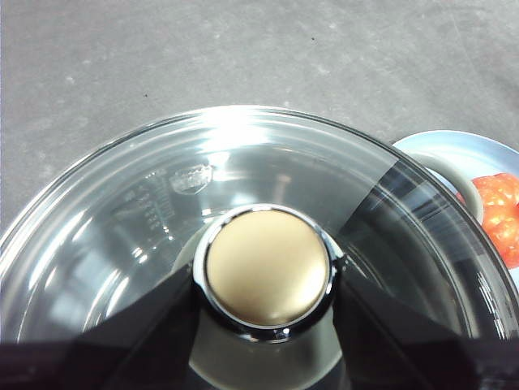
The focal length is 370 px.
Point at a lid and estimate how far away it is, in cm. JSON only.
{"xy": [110, 229], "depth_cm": 20.5}
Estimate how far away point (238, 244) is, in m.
0.111
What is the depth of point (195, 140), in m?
0.219
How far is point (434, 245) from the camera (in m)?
0.206
